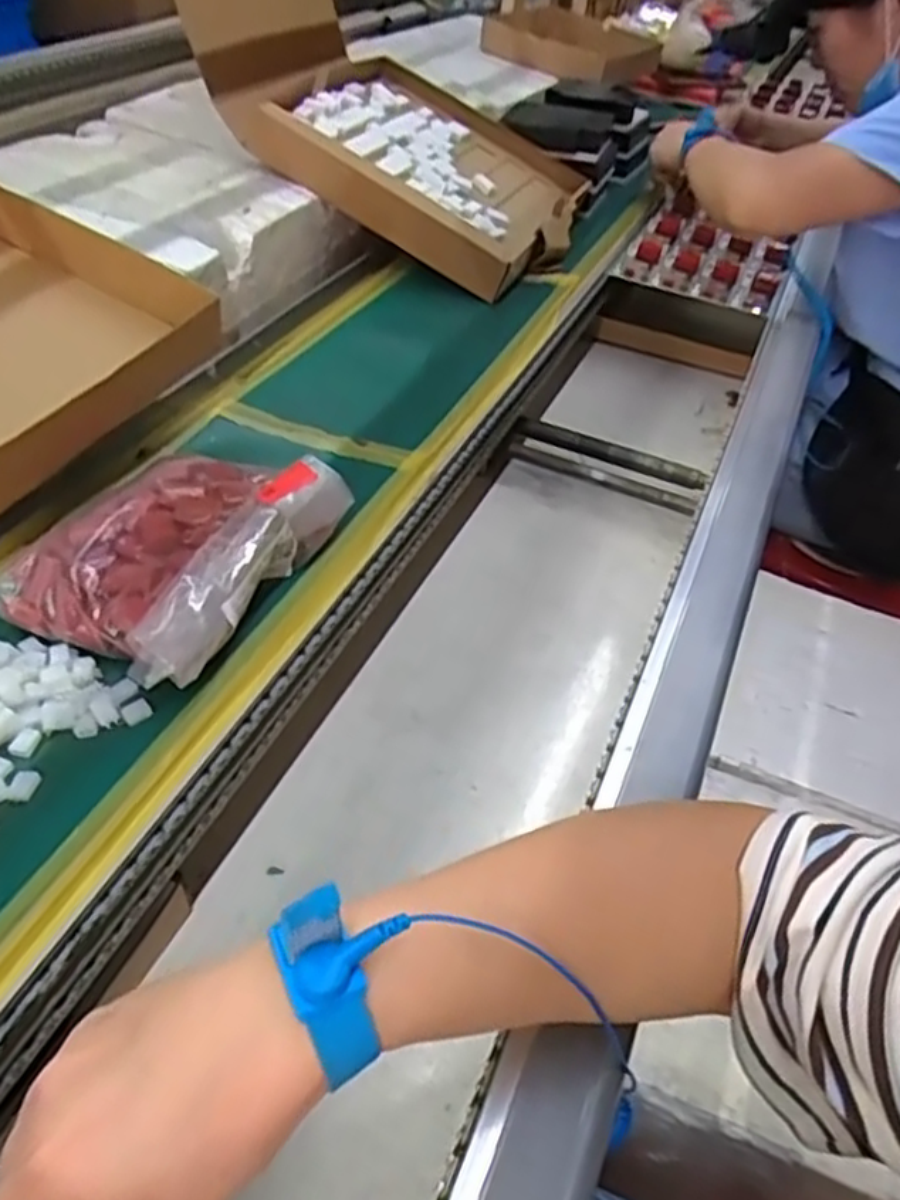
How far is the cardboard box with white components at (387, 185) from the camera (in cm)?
89.5
